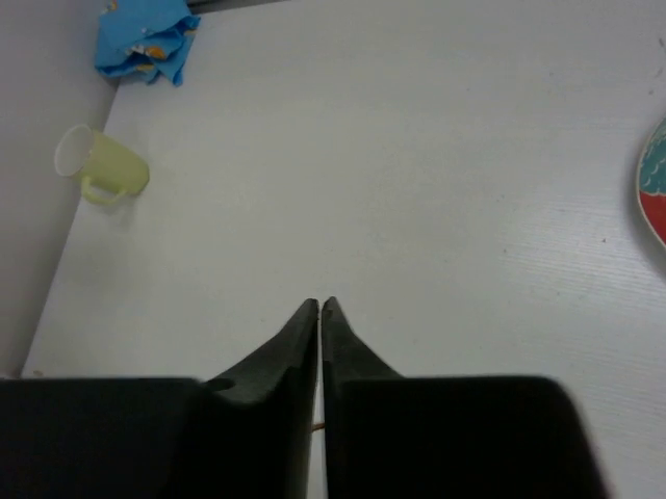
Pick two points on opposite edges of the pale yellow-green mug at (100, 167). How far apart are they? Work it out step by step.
True span ≈ 9.6 cm
Opposite edges: (82, 196), (116, 142)
Span in pixels = √((116 − 82)² + (196 − 142)²) = 64 px
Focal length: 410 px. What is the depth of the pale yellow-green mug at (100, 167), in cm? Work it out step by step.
Distance = focal length × true span ÷ span in pixels = 410 × 9.6 ÷ 64 = 61.5 cm
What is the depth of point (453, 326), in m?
0.418
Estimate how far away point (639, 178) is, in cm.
36.9
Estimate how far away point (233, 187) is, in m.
0.586
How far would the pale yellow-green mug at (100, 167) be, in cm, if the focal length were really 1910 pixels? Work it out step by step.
Distance = focal length × true span ÷ span in pixels = 1910 × 9.6 ÷ 64 = 286.5 cm
